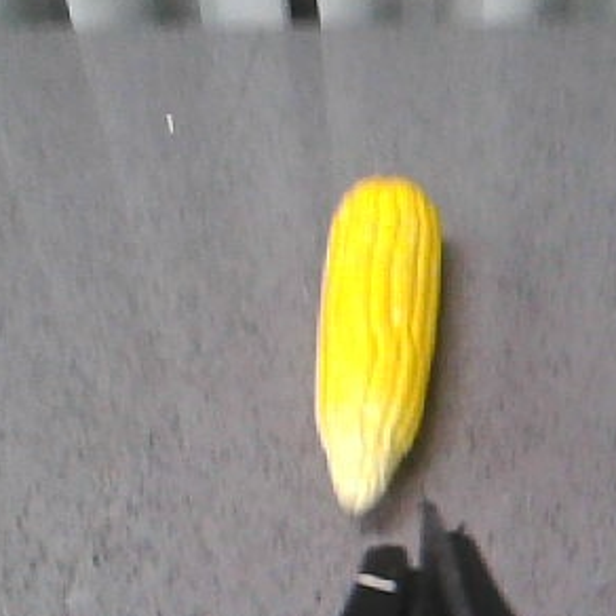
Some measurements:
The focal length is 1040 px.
Please work out how wide the corn at (382, 264) is. Roughly is fine. Reply in plain English.
Answer: Maybe 0.05 metres.
what is distance of the corn at (382, 264) to the camera
Roughly is fine. Reply in plain English.
Answer: It's 0.43 metres away.
